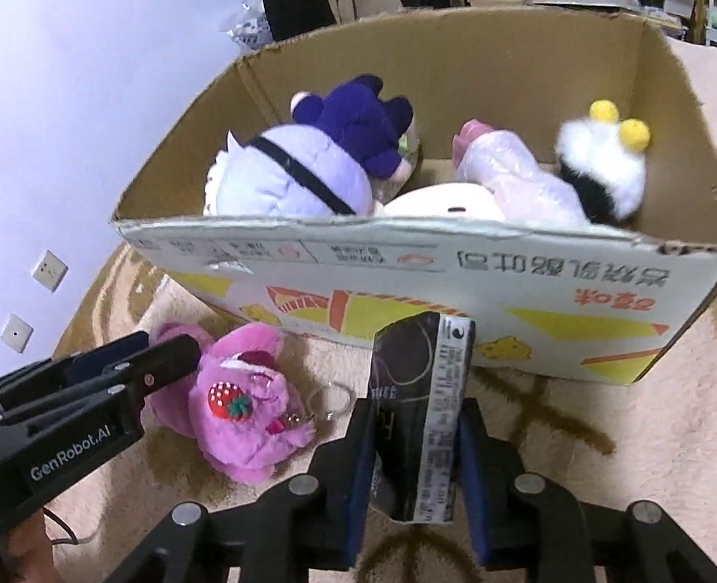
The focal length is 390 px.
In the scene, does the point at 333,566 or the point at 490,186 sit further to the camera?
the point at 490,186

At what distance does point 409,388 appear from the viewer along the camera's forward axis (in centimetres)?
11.1

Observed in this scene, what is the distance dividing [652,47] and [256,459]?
26.3 cm

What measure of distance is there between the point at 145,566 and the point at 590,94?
0.252m

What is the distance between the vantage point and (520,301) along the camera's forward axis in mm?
110

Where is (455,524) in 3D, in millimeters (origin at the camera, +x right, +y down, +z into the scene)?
(39, 101, 144)

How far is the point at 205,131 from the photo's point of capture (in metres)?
0.211

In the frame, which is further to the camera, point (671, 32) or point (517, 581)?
point (671, 32)

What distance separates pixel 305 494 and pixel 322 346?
141mm

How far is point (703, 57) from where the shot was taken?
248 mm

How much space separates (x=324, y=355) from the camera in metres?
0.212

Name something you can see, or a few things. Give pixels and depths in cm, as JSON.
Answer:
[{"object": "box", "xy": [417, 269], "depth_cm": 11.1}, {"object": "pink plush", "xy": [505, 182], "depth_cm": 15.9}, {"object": "purple-and-white plush", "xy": [303, 168], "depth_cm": 15.1}, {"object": "black soft packet", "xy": [423, 416], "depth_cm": 10.6}, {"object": "black-and-white plush", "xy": [607, 168], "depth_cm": 15.3}]

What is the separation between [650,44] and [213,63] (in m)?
1.225

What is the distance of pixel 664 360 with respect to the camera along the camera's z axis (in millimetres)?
141

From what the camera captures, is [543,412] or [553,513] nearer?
[553,513]

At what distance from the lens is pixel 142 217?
18.2 centimetres

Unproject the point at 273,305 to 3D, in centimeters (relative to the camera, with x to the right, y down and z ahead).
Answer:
(-4.1, 0.6, 18.3)

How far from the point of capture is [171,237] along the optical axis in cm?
14.5
